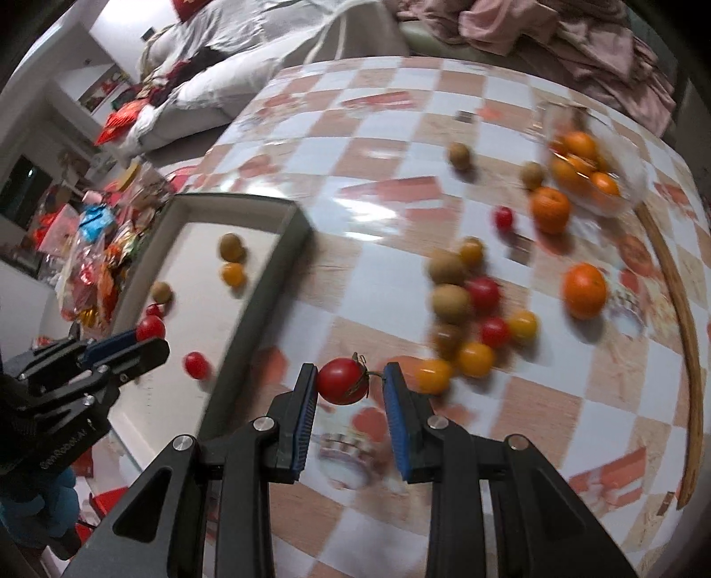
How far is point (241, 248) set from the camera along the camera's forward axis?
0.233m

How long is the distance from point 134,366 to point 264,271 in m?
0.112

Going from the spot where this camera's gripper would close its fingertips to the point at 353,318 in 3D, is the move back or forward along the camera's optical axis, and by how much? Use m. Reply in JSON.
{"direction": "forward", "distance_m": 0.065}

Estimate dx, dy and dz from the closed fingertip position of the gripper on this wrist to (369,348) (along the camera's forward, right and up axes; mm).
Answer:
(55, 13, 6)

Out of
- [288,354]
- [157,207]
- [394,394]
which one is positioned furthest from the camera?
[157,207]

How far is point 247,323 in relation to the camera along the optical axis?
0.626ft

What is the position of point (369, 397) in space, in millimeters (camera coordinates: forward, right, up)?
(174, 13, -62)

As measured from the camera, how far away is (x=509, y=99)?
0.224 metres

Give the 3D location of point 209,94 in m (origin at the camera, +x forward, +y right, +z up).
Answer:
(0.937, -0.706, 1.058)

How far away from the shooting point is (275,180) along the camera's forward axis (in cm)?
26.8

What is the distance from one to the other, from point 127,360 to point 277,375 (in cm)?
11.1

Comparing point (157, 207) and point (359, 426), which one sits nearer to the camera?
point (359, 426)

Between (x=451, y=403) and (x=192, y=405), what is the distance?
0.703ft

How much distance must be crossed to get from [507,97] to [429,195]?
21.7 centimetres

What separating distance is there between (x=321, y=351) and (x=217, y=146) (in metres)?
0.373

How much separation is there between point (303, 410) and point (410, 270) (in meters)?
0.137

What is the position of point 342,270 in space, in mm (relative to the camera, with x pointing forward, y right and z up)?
(209, -5, 26)

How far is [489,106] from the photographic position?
0.228 metres

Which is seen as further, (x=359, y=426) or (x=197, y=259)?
(x=197, y=259)

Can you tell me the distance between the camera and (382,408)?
6.66 inches

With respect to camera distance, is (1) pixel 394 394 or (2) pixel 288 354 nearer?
(1) pixel 394 394

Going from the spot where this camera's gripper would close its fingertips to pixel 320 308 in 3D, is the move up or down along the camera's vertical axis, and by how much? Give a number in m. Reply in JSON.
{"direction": "up", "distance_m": 0.033}

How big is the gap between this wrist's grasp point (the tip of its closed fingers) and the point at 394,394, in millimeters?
39

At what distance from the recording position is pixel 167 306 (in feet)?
0.830

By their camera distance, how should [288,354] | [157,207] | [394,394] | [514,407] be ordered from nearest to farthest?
[394,394] < [514,407] < [288,354] < [157,207]

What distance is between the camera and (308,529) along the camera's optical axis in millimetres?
151

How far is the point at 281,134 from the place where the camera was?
0.301m
